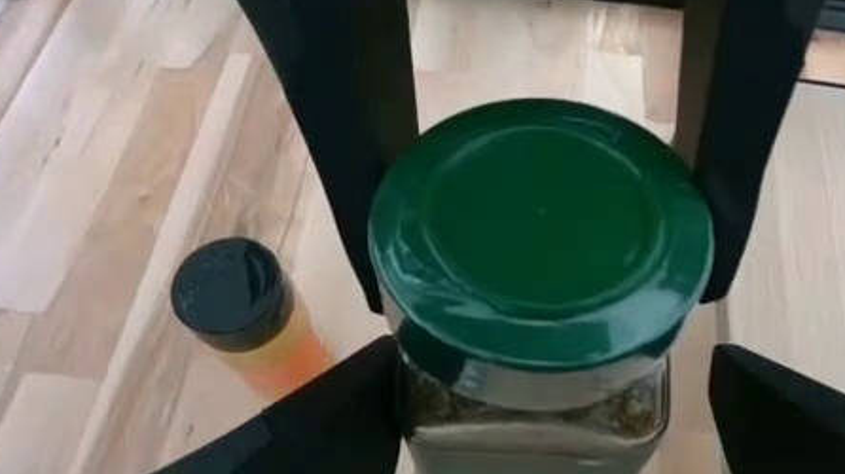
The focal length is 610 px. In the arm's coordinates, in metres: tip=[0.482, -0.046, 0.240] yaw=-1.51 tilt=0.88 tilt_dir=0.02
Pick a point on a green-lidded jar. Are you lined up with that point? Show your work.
Green-lidded jar: pixel (537, 296)
Spot straight below the gripper: (563, 366)
Error right in the image ≈ -0.008 m
Error up in the image ≈ -0.006 m (measured parallel to the ground, though from here the point appears above the landing spot)
Image right, in the arm's axes = (cos(yaw), sin(yaw)) = (cos(-1.51), sin(-1.51)) = (0.061, -0.998)
Image up, in the arm's axes = (-sin(yaw), cos(yaw)) = (0.998, 0.061)
Move = error right × image right + error up × image up = -0.008 × (0.061, -0.998) + (-0.006) × (0.998, 0.061) = (-0.006, 0.008) m
New position = tip + move = (0.482, -0.046) + (-0.006, 0.008) = (0.476, -0.038) m
Length of the move = √((-0.006)² + 0.008²) = 0.010 m
Lined up (within 0.02 m)? 0.010 < 0.02, so yes
